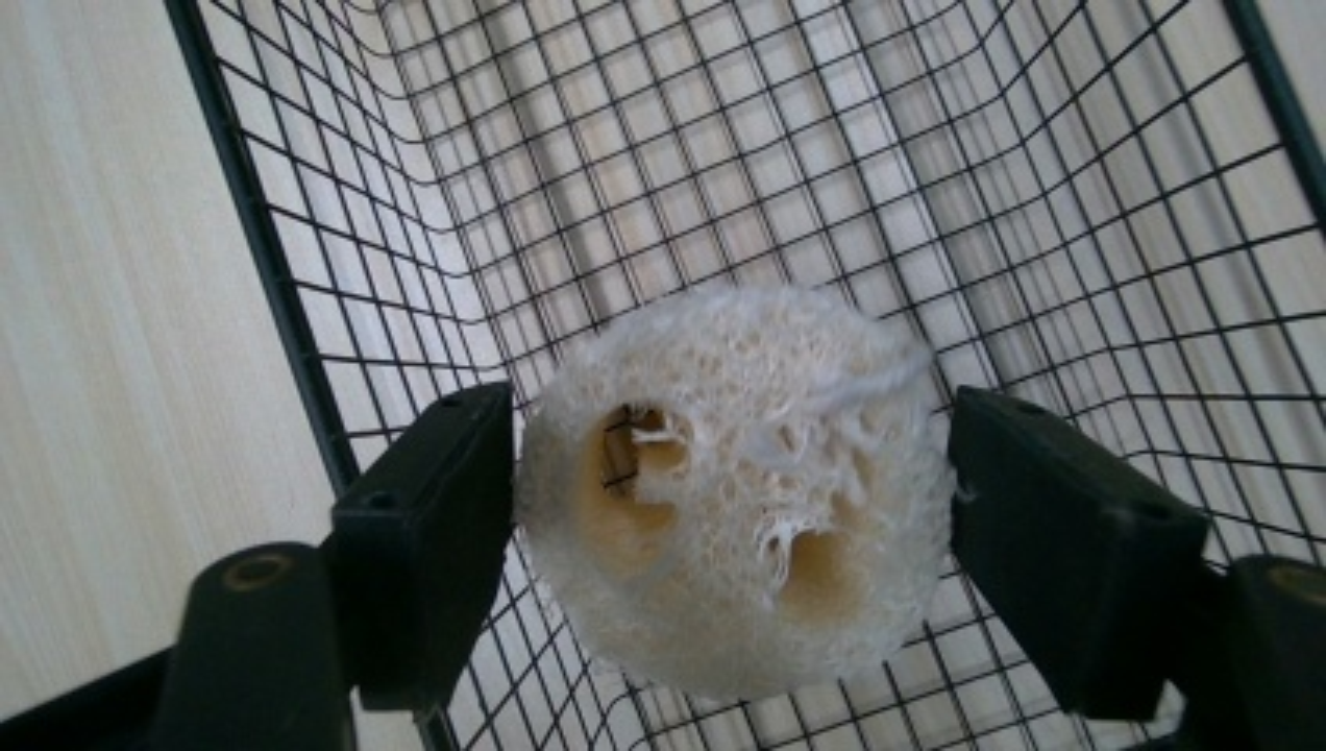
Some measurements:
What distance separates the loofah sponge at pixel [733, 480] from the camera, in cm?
8.5 cm
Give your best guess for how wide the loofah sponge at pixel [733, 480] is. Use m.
0.059 m
